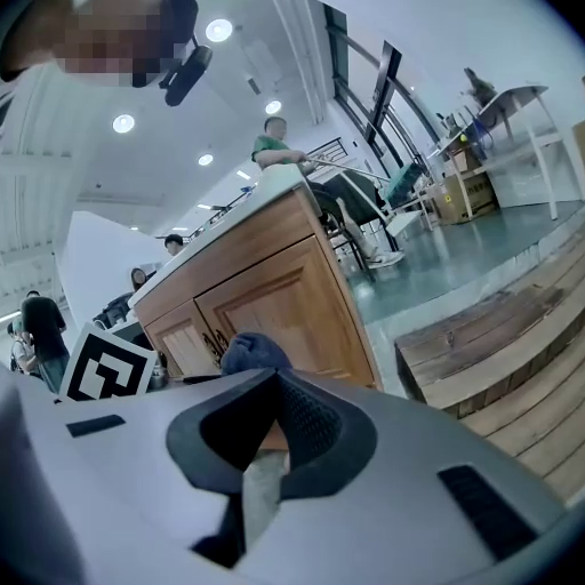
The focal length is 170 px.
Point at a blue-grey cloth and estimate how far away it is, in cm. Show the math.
Position in the image: (251, 350)
Endpoints: (223, 355), (281, 348)
Span in the image = √((281 - 223)² + (355 - 348)²) = 58 px
Actual span ≈ 6.9 cm
Distance = focal length × actual span / span in the image = 170 × 6.9 / 58 = 20.2 cm
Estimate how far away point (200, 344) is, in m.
0.379
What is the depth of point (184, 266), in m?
0.329
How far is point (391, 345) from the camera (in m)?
0.622
